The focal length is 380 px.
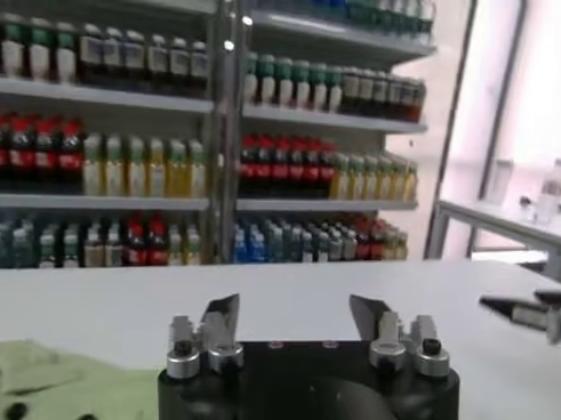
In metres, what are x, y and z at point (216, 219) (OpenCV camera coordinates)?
(-0.236, 0.036, 1.384)

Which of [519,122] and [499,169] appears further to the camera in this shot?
[519,122]

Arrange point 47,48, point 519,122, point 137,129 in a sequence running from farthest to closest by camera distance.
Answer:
point 519,122 → point 137,129 → point 47,48

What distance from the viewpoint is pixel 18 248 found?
1.212 meters

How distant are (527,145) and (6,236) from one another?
3063mm

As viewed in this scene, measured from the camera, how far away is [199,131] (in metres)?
1.615

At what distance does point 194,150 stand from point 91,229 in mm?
477

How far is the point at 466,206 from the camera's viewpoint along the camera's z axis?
148.8cm

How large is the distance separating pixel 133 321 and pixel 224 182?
88.4cm

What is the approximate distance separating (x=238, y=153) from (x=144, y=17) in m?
0.639

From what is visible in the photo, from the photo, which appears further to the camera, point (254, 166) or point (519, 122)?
point (519, 122)

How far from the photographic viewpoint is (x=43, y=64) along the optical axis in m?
1.145

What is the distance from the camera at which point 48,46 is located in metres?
1.152

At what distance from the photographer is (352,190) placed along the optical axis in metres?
1.645

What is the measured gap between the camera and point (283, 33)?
1.471 metres

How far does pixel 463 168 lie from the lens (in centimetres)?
259.0

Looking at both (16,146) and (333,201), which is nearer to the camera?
(16,146)

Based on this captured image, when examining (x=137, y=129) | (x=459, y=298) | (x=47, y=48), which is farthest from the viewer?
(x=137, y=129)

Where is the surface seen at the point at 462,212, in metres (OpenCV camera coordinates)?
(0.709, 0.012, 1.467)

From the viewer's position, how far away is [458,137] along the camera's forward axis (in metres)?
2.512

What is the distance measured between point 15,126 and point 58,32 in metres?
0.325

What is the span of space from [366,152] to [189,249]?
3.131 ft

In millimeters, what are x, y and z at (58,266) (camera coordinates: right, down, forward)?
(-779, 199, 1297)
